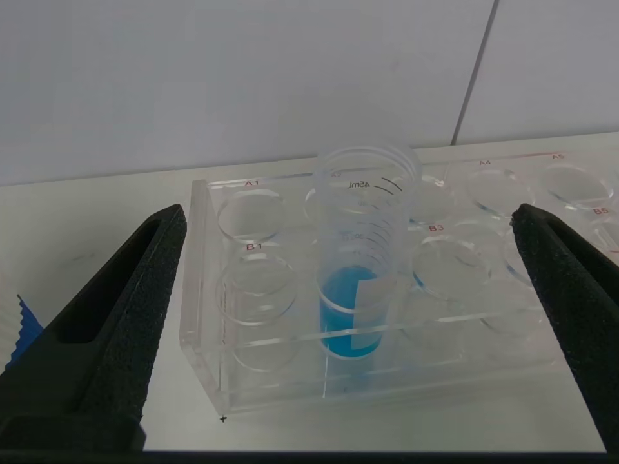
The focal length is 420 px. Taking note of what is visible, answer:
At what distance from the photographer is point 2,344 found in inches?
5.23

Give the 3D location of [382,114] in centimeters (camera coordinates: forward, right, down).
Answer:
(29.5, 5.2, -8.4)

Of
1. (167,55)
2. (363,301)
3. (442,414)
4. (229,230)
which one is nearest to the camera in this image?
(363,301)

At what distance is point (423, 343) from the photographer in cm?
23.2

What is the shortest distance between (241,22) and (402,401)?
0.225 meters

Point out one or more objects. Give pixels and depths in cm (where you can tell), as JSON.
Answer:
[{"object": "blue tube", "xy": [358, 270]}, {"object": "rack", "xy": [204, 302], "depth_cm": 15.7}]

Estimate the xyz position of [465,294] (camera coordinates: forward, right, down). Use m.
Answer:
(0.169, 0.064, 0.026)

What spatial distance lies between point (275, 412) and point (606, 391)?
0.165 m

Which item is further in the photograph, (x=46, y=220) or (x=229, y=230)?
(x=46, y=220)

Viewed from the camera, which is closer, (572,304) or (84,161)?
(572,304)

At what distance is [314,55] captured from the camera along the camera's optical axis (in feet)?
0.834

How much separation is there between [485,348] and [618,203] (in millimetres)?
100

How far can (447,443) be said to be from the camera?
0.660 feet

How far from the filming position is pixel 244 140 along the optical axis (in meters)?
0.297

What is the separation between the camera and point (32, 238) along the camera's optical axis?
269mm

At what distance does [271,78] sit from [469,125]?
0.155m

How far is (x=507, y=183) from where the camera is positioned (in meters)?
0.193

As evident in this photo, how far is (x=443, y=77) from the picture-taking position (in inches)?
10.94
